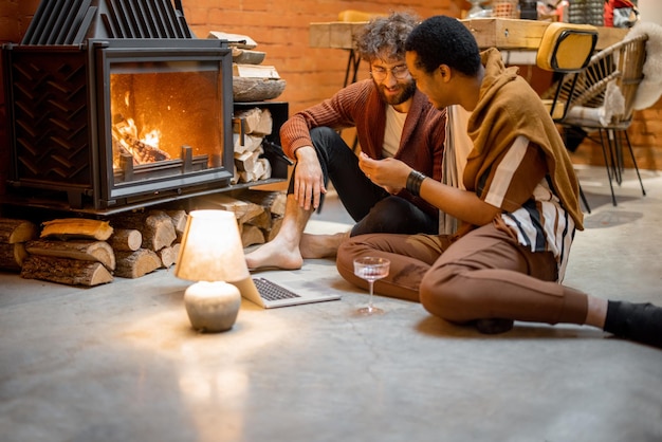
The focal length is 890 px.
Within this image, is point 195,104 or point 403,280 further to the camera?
point 195,104

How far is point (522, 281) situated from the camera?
95.7 inches

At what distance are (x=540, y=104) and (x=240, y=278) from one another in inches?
39.6

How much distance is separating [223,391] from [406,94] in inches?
57.3

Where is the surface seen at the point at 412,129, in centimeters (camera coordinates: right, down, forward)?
(29, -33, 319)

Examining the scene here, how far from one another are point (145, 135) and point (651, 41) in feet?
9.61

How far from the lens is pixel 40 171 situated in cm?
320

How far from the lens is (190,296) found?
8.24 feet

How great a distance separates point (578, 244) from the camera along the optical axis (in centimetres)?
388

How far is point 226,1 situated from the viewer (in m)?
4.29

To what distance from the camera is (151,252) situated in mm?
3266

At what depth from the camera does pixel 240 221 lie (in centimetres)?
363

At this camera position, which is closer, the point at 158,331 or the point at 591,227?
the point at 158,331

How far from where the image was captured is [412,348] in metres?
2.43

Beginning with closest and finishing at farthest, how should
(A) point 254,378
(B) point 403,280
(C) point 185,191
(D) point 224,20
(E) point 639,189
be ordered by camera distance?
(A) point 254,378
(B) point 403,280
(C) point 185,191
(D) point 224,20
(E) point 639,189

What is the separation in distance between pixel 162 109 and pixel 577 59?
7.10ft

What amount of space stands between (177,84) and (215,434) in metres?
1.90

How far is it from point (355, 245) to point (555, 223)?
70 cm

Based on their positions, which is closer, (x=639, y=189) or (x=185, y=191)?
(x=185, y=191)

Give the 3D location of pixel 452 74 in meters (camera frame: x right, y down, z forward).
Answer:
(0.36, -0.43, 2.62)

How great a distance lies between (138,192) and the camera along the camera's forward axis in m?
3.14

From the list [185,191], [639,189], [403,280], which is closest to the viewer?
[403,280]

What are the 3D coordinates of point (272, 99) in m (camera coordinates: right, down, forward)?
(-0.28, -0.58, 4.23)
